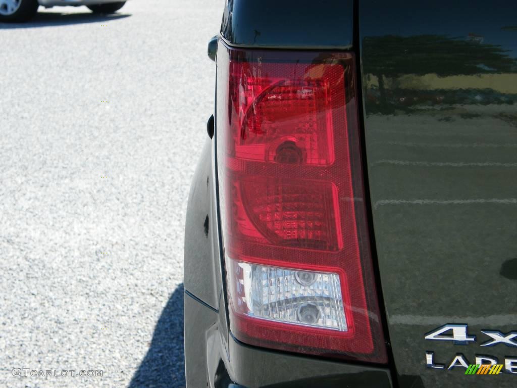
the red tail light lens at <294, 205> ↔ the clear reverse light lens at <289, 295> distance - 12cm
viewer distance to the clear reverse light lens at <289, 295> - 123cm
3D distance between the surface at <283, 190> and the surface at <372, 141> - 13cm
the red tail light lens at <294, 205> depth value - 121cm
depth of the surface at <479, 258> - 117cm
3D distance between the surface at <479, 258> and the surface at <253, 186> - 29cm
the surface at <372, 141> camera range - 116cm
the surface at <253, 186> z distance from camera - 123cm
